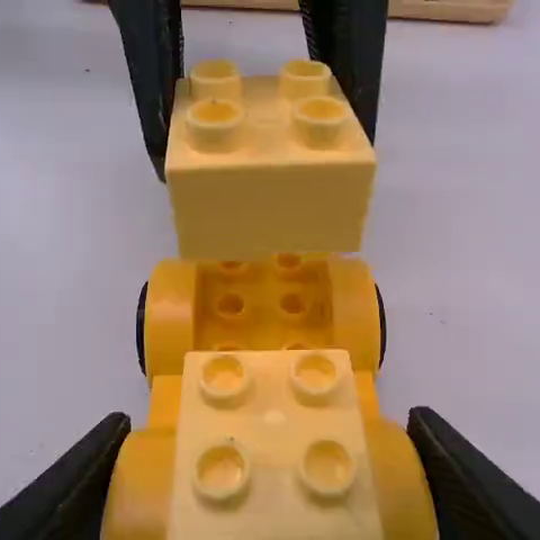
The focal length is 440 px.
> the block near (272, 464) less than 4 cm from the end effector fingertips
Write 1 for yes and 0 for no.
1
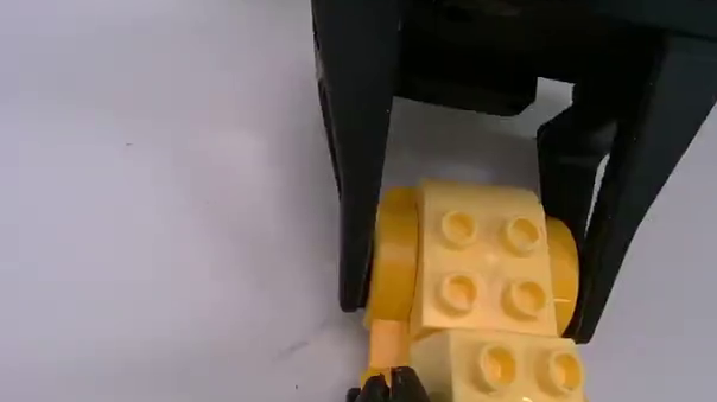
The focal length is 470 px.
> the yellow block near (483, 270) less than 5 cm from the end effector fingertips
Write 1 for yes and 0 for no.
1
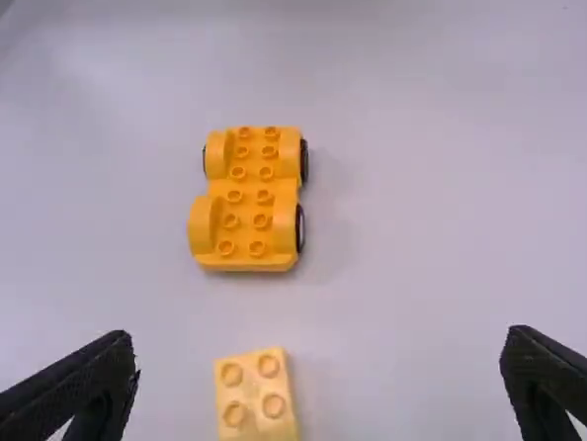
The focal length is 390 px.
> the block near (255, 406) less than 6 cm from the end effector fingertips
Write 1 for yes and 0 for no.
0
